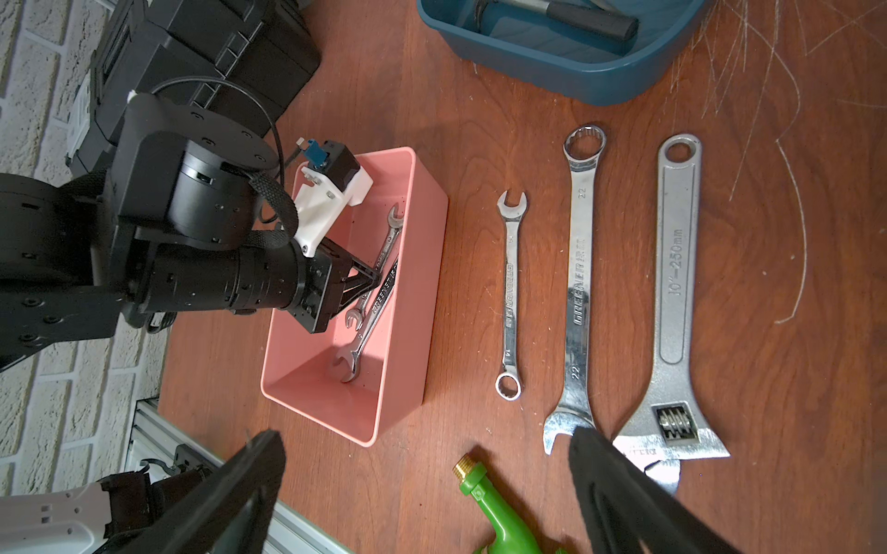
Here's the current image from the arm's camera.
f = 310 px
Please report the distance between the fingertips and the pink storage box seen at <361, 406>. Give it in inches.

9.5

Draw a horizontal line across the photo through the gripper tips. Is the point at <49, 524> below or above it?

below

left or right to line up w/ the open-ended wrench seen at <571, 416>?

right

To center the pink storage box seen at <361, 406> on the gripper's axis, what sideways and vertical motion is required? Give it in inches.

2.8 left, 6.4 down

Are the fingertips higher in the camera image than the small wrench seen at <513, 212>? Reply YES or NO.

NO

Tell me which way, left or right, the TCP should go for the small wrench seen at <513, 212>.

right

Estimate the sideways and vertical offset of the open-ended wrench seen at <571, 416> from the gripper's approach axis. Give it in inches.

4.3 right, 4.5 down

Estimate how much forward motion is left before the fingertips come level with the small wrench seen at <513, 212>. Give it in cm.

22.4

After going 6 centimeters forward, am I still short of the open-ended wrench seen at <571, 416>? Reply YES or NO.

YES

